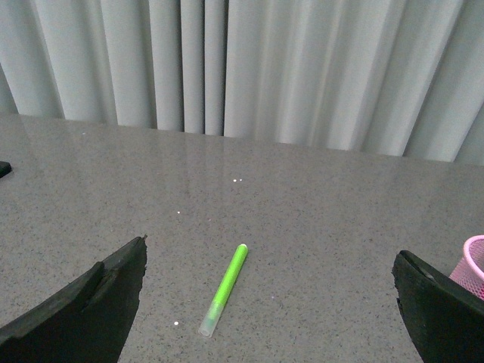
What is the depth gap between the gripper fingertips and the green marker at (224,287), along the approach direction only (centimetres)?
16.9
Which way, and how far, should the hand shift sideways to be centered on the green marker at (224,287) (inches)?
left 1.1
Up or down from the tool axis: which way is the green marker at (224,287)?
down
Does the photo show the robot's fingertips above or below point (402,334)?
Above.
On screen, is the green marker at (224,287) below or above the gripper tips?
Below.
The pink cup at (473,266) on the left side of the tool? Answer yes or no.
No.
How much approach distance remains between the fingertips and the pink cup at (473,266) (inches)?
5.5
